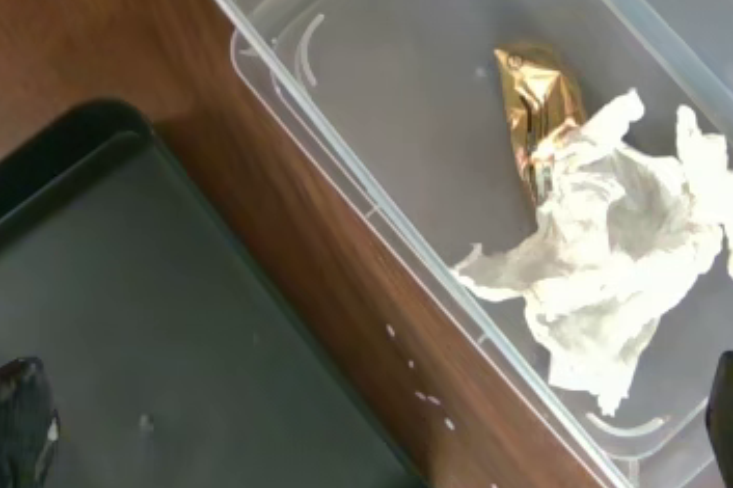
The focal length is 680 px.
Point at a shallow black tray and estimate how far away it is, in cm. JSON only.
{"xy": [75, 266], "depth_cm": 33.6}
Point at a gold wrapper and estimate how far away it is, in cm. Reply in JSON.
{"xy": [540, 90], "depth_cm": 33.3}
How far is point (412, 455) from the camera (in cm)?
33.7
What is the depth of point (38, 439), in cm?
9.2
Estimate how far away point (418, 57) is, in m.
0.363
